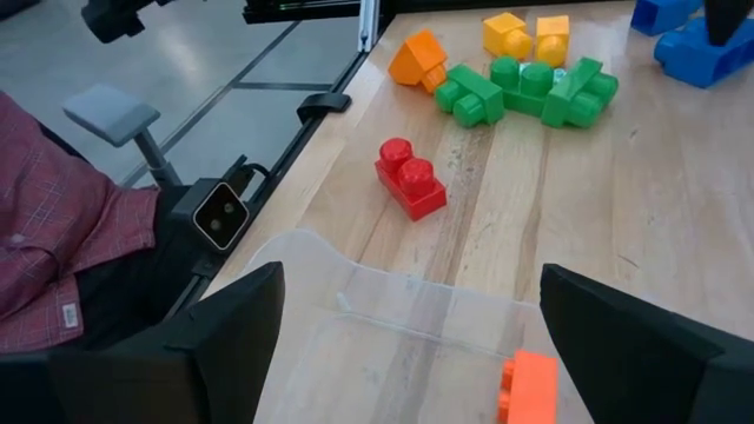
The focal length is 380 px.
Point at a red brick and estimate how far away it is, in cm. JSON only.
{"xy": [410, 179], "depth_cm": 28.2}
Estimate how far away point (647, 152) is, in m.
0.293
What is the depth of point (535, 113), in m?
0.345
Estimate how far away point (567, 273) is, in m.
0.096
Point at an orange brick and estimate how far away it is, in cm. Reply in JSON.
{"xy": [530, 390], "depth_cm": 16.5}
